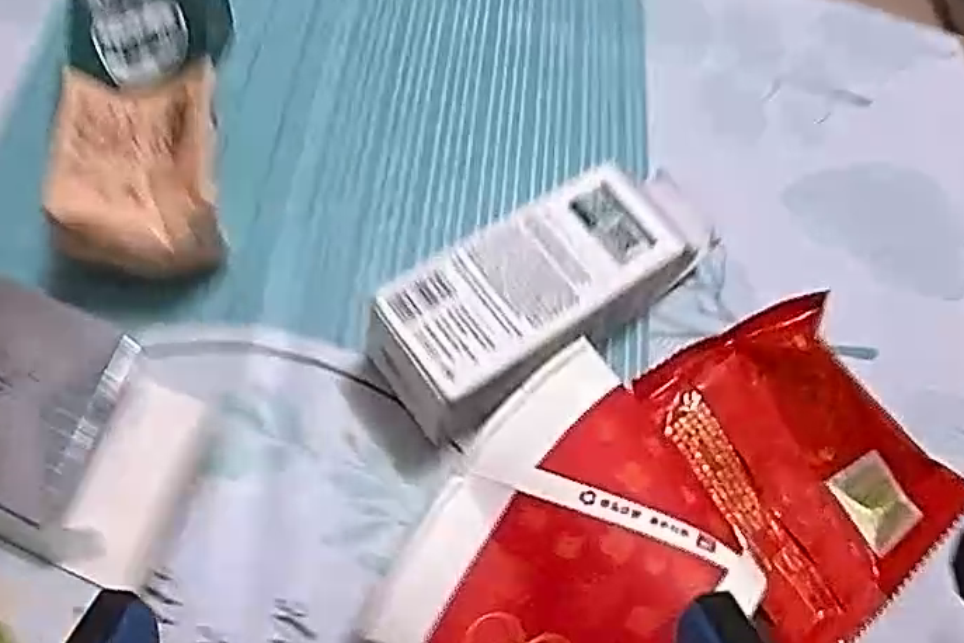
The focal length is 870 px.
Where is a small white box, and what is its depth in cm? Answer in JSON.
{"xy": [455, 336], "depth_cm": 22.1}
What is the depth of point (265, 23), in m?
0.309
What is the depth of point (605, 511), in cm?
19.3
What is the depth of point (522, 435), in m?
0.206
